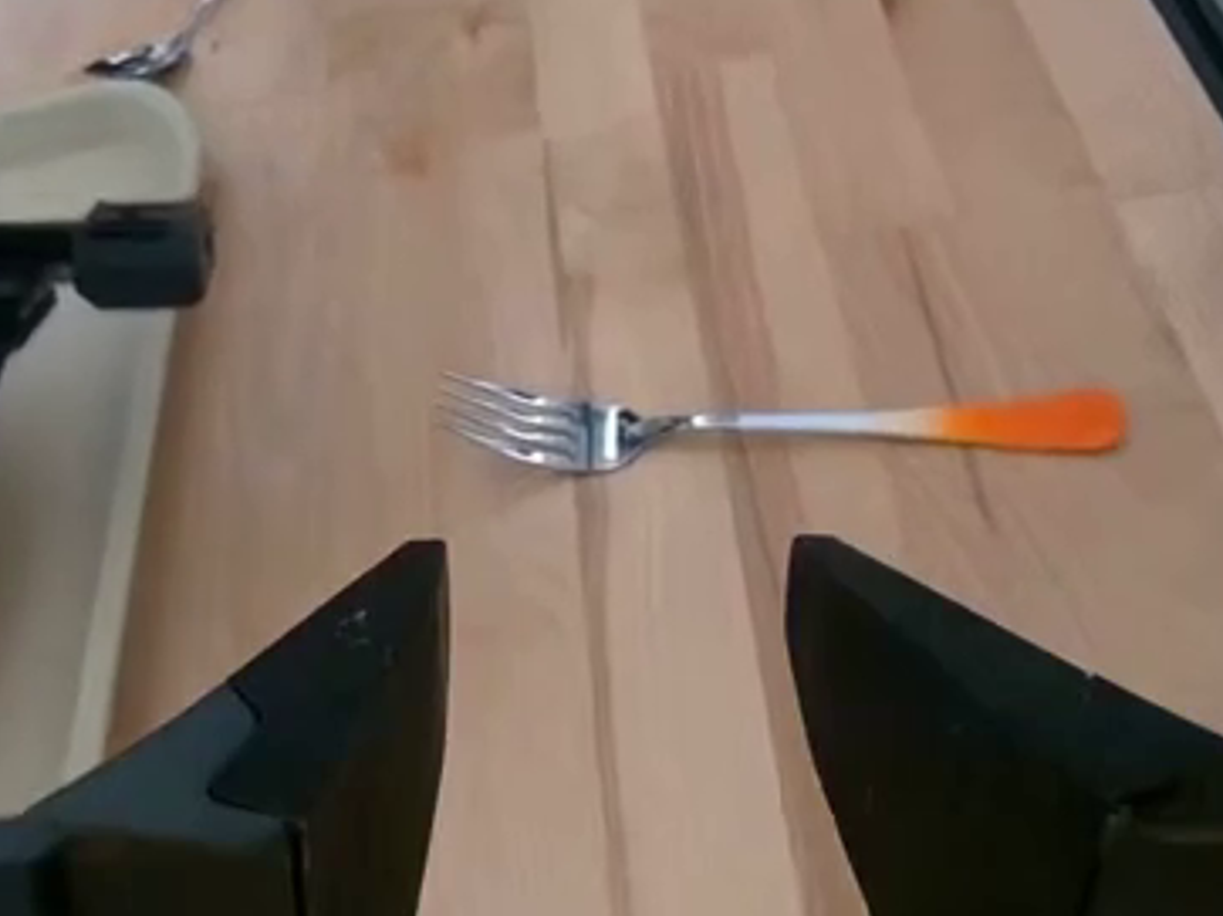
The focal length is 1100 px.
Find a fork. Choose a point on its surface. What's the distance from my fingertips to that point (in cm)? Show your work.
Where the fingertips would meet: pixel (621, 597), depth ≈ 11.0 cm
Fork: pixel (565, 434), depth ≈ 36.0 cm
Forward = object depth - fingertip depth = 36.0 - 11.0 = 25.0 cm
Right of the fingertips ≈ 0.5 cm
Down from the fingertips ≈ -1.0 cm
Distance = √(forward² + right² + down²) = √(25.0² + 0.5² + (-1.0)²) = 25.0 cm
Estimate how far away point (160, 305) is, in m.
0.304
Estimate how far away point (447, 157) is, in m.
0.443
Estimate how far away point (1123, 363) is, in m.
0.328
